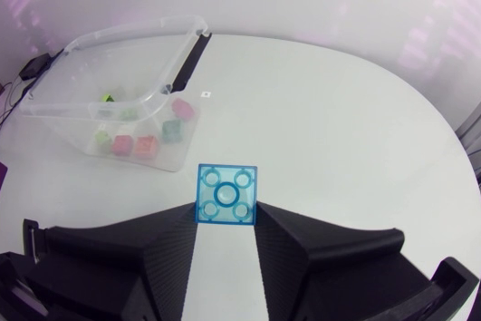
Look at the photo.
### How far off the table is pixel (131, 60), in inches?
4.4 inches

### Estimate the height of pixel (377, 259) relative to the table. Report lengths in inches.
9.3 inches

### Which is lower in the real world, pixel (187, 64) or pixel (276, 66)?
pixel (276, 66)

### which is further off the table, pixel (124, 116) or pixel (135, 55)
pixel (124, 116)

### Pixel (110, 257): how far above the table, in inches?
9.6 inches

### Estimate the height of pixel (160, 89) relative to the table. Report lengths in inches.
6.8 inches

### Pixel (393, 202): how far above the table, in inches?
0.0 inches

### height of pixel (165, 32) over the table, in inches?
6.1 inches

